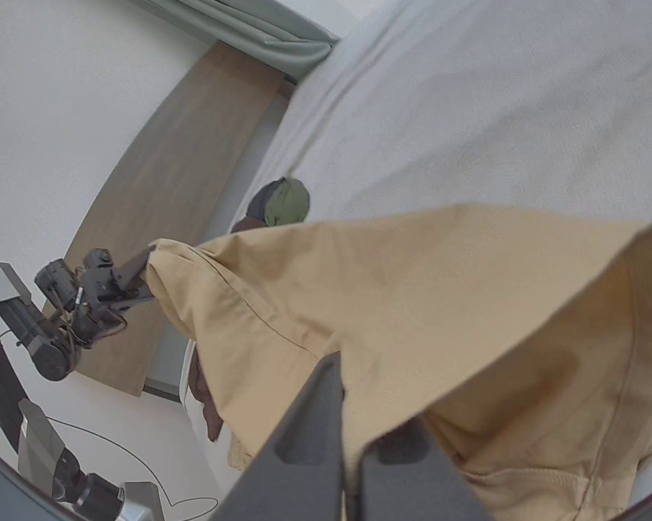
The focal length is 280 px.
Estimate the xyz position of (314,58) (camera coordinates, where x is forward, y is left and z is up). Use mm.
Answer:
(1023, 65, 864)

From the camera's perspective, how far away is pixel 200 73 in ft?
3.326

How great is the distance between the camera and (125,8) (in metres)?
0.859

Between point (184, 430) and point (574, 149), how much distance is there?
1203mm

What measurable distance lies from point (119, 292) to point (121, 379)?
25.87 inches

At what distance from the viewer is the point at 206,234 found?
0.992m

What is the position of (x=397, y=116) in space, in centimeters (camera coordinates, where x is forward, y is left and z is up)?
(34.2, -9.6, 19.3)

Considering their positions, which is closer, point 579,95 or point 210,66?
point 579,95

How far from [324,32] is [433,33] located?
902mm

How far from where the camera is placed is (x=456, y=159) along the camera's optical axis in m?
0.227

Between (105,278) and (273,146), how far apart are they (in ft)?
2.655

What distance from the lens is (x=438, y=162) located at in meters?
0.245

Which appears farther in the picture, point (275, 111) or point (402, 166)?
point (275, 111)

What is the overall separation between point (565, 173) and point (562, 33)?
151mm

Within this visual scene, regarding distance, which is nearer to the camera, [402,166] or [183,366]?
[402,166]

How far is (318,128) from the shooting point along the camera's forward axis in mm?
610

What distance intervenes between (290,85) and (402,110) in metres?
1.179

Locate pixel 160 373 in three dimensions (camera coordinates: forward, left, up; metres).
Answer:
(0.878, 0.558, -0.398)

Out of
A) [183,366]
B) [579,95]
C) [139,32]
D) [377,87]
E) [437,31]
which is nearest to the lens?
[579,95]

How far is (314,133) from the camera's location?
620 mm

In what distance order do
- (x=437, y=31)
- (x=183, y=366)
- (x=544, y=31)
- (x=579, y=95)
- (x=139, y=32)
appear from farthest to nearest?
(x=139, y=32) → (x=183, y=366) → (x=437, y=31) → (x=544, y=31) → (x=579, y=95)

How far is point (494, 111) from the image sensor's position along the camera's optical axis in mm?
200

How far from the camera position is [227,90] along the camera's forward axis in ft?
3.520
